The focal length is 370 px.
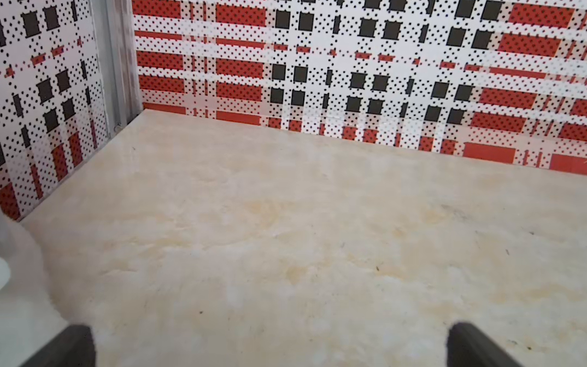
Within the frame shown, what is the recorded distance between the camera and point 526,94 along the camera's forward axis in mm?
494

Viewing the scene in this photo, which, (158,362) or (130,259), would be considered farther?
(130,259)

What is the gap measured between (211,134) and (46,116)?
0.189 meters

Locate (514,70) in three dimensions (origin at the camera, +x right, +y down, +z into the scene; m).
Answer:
(0.278, -0.137, 0.477)

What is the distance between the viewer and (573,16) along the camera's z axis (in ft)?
1.430

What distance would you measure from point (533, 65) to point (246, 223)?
404 mm

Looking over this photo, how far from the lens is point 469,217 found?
39.9 centimetres

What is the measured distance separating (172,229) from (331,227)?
14.6cm

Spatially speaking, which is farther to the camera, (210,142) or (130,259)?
(210,142)

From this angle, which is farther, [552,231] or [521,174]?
[521,174]

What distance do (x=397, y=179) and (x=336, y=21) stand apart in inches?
7.84

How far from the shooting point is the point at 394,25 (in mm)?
455

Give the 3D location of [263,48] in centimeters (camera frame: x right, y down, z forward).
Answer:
(-4.2, -17.3, 48.0)

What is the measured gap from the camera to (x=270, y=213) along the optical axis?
365 mm

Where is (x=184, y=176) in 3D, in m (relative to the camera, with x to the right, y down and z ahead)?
(-0.120, -0.009, 0.394)

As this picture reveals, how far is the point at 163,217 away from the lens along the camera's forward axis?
34.3cm

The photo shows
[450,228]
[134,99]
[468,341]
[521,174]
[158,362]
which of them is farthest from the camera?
[134,99]

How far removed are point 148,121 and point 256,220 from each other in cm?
23.7

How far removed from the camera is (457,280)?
327 mm

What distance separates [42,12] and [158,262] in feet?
0.917

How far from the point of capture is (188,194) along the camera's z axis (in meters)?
0.372

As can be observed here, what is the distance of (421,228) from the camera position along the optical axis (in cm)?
37.5

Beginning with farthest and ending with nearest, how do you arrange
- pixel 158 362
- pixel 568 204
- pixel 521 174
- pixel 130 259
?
1. pixel 521 174
2. pixel 568 204
3. pixel 130 259
4. pixel 158 362
